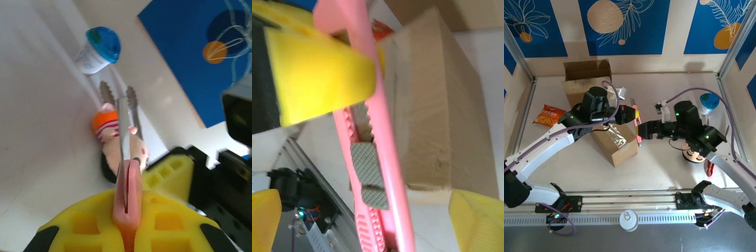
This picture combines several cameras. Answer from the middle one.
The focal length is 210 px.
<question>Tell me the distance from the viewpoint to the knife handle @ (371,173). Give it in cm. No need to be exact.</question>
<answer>~10 cm</answer>
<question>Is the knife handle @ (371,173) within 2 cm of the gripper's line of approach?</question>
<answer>Yes</answer>
